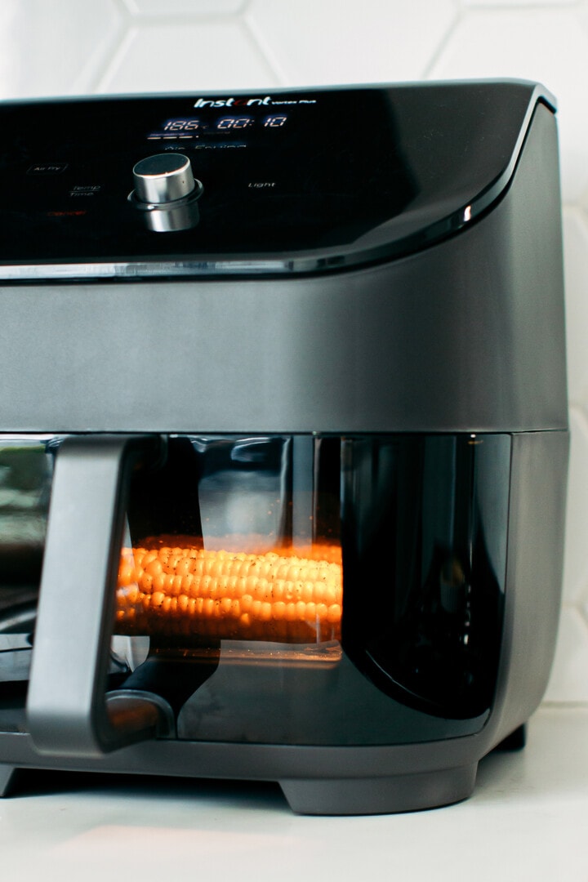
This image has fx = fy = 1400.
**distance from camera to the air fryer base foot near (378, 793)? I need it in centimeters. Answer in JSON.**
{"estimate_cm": 65.7}

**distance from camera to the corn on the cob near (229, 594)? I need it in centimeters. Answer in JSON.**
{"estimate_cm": 65.2}

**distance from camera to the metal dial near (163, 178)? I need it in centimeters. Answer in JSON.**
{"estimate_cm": 66.9}

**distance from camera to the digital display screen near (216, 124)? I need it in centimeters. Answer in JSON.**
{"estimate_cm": 74.5}

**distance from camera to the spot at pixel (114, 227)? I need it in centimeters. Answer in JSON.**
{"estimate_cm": 66.5}

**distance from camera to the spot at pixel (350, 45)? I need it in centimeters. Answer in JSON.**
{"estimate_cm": 97.2}

